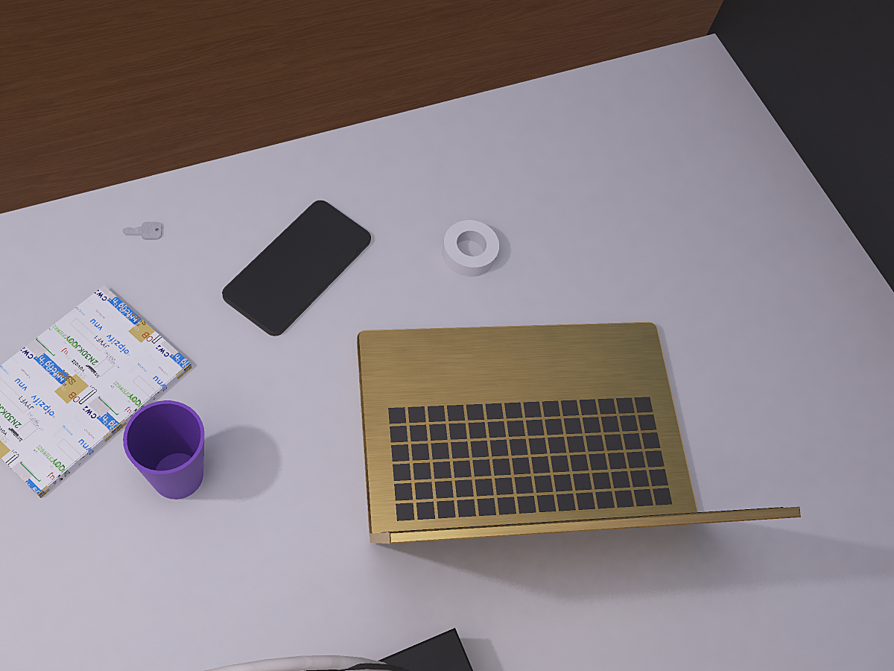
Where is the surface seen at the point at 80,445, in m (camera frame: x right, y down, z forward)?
(-0.331, 0.099, 0.879)

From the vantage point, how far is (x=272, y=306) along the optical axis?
970 millimetres

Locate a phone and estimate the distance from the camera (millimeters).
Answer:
(296, 268), 994 millimeters

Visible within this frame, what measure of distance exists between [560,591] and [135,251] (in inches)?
21.16

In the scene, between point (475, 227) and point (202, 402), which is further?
point (475, 227)

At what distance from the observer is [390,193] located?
1062 mm

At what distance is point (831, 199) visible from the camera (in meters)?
1.136

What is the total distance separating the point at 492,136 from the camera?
111.7cm

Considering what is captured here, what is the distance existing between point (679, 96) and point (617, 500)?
0.533 metres

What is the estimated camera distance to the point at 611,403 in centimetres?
96.4

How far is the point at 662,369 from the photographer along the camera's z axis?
0.990 metres

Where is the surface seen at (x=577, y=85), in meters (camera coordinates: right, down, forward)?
(0.157, -0.301, 1.169)

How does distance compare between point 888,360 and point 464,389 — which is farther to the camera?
point 888,360

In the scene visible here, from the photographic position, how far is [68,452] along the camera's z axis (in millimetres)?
874

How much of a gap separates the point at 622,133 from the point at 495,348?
340 mm

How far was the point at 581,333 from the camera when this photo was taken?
3.273 feet

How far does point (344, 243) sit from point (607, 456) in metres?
0.347

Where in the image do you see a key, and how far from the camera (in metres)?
(146, 230), 0.997 metres

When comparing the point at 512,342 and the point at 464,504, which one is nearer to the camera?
the point at 464,504
